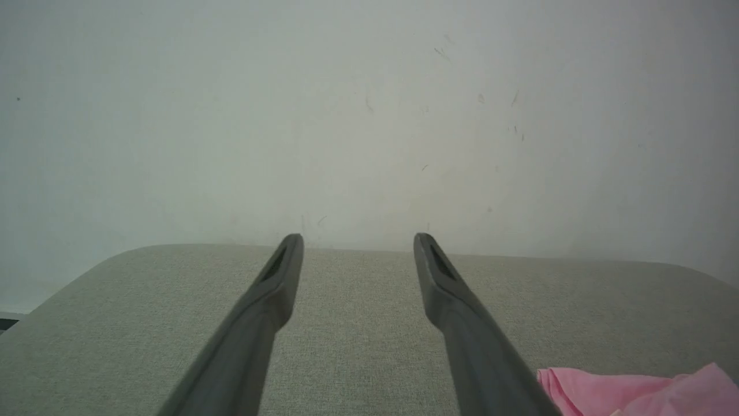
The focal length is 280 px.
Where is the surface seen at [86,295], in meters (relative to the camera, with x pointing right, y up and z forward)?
(-0.341, -0.114, 0.335)

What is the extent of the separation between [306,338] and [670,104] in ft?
2.503

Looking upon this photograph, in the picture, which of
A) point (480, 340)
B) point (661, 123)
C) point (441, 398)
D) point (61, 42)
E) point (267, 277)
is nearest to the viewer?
point (480, 340)

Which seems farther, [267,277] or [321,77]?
[321,77]

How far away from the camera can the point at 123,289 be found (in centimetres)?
34.4

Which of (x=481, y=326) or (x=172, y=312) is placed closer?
(x=481, y=326)

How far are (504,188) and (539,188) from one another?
0.245 feet

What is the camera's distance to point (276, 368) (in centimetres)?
24.4

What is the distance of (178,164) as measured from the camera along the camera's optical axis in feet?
1.768

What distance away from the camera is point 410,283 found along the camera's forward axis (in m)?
0.379

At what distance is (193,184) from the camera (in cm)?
55.5

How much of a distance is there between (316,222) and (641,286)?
0.560m

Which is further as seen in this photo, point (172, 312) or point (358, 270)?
point (358, 270)

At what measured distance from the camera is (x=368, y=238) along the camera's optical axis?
24.02 inches

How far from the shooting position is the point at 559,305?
351 millimetres

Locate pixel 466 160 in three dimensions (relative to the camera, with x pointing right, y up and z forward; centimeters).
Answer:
(19.5, 8.0, 55.0)

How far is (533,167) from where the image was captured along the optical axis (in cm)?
55.8

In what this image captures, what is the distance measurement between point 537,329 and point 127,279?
1.664 feet

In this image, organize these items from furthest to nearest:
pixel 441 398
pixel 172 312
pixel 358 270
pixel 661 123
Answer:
1. pixel 661 123
2. pixel 358 270
3. pixel 172 312
4. pixel 441 398

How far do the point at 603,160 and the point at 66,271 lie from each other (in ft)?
3.925

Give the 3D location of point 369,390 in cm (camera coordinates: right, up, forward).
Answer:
(0.3, -15.4, 23.0)

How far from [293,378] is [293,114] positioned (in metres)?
0.416

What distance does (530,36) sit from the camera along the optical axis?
0.471 m
